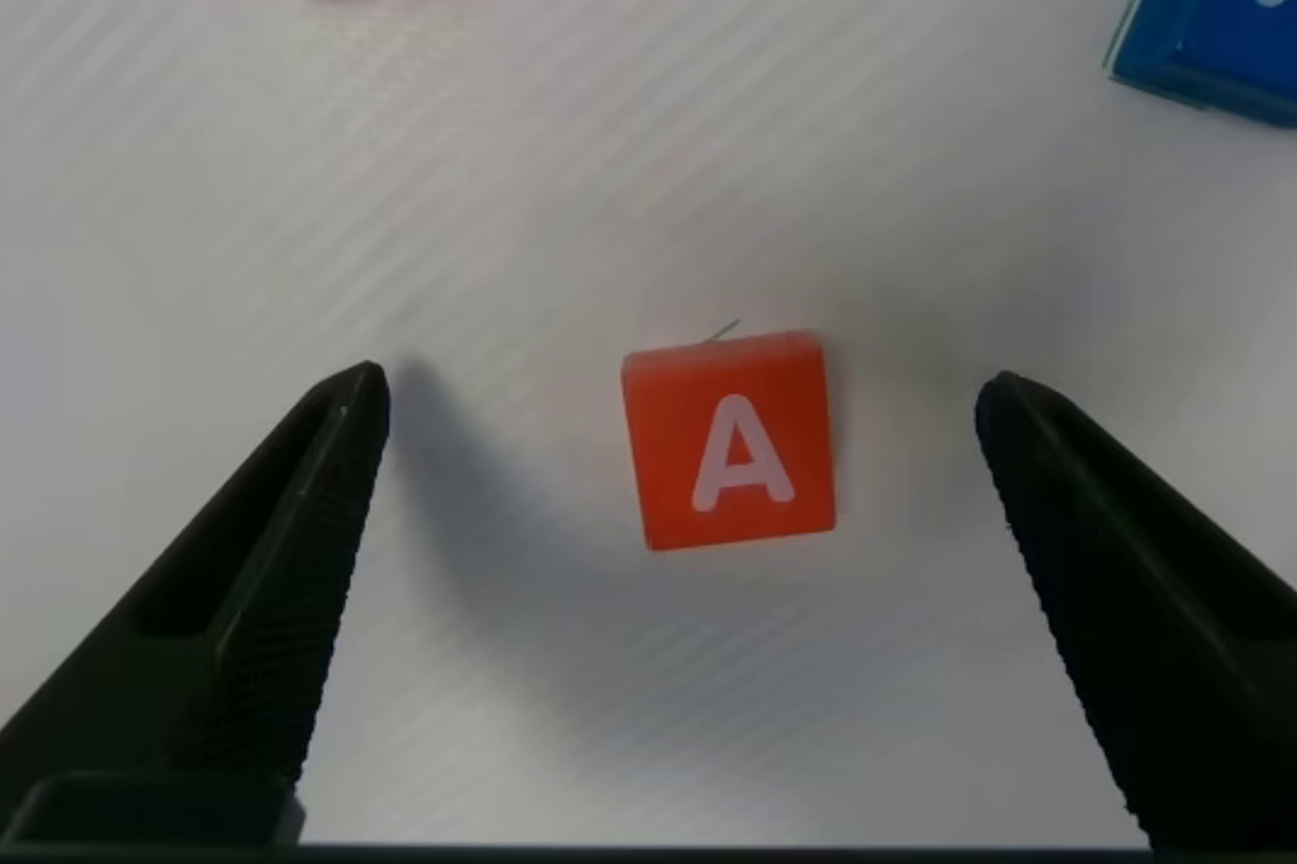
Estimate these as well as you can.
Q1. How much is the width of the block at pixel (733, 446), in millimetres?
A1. Probably around 29 millimetres.

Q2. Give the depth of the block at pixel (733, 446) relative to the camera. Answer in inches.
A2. I'd estimate 4.7 inches.

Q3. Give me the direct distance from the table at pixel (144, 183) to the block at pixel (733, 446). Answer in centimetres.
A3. roughly 10.2 centimetres

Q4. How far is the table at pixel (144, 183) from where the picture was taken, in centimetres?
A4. About 12.4 centimetres.

